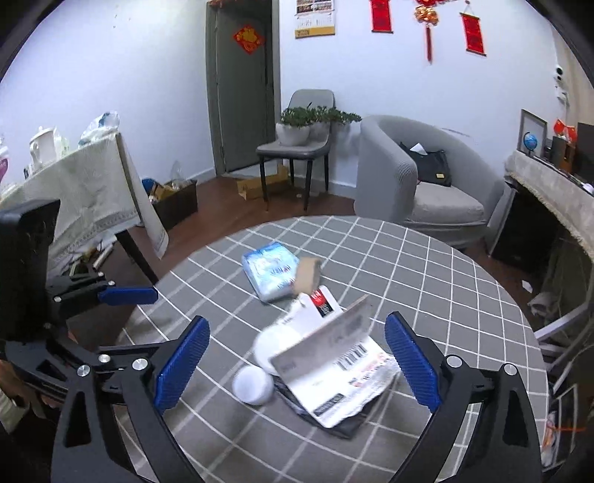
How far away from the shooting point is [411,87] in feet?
3.387

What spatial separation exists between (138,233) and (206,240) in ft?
2.126

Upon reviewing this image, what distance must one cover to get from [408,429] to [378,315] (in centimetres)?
11.7

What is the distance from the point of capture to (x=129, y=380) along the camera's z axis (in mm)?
53

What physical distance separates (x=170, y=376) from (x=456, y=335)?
0.793 ft

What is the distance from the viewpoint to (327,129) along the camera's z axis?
135.0 cm

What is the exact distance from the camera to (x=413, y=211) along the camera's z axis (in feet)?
2.645

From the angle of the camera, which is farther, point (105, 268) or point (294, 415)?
point (105, 268)

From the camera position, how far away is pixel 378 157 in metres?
0.835

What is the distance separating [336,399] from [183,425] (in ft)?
0.392

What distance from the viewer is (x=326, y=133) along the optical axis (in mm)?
1364

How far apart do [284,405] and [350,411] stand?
0.055m

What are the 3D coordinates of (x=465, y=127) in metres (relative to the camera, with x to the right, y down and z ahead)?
(1.067, -0.773, 0.984)

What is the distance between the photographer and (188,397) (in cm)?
14.2

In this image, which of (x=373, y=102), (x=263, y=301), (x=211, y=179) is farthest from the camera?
(x=211, y=179)

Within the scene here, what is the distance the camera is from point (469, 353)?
0.521ft

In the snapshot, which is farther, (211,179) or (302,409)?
(211,179)

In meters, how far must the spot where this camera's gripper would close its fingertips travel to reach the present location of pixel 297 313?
0.055

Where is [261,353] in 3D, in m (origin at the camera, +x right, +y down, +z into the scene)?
(-0.025, 0.073, 0.150)

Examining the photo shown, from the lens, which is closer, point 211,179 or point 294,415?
point 294,415

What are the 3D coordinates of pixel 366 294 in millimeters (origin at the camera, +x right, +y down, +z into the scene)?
(76, 47, 236)

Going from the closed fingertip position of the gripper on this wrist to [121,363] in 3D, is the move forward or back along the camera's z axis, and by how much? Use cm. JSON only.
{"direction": "back", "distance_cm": 3.7}

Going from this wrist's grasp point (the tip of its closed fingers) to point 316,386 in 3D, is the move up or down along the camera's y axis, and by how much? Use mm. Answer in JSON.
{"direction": "down", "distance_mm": 58}

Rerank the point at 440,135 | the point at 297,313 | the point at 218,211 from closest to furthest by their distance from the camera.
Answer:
the point at 297,313, the point at 440,135, the point at 218,211

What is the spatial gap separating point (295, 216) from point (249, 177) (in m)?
0.971

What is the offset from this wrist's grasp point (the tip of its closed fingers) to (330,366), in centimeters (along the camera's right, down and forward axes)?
(2.4, 4.7, 1.9)

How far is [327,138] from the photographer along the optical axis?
1.369 m
